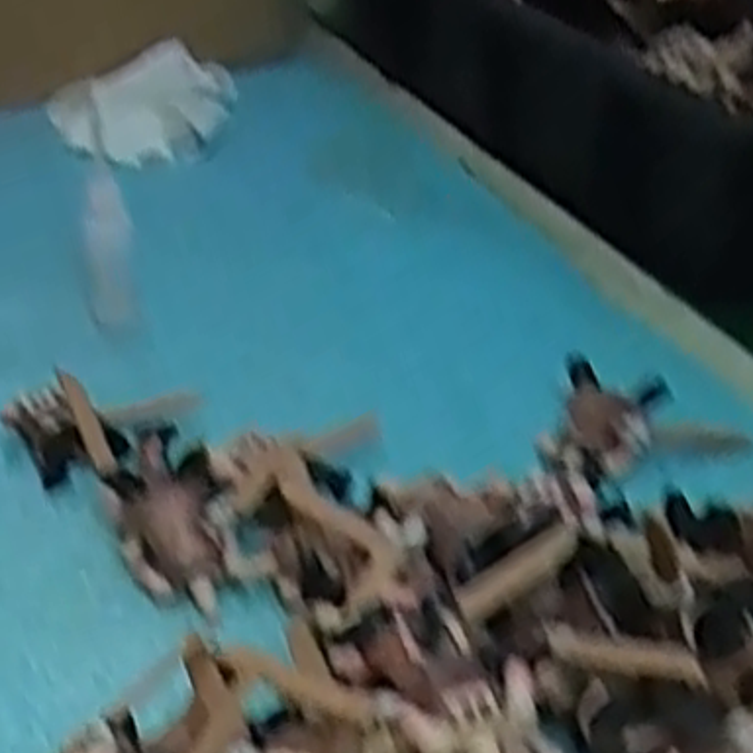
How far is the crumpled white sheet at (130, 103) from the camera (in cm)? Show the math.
Opposite edges: (69, 148), (229, 72)
Physical size ≈ 10.9 cm
Size in the image = √((229 - 69)² + (148 - 72)²) = 177 px
Focal length ≈ 1310 px
Distance = focal length · physical size / size in the image = 1310 · 10.9 / 177 = 80.7 cm
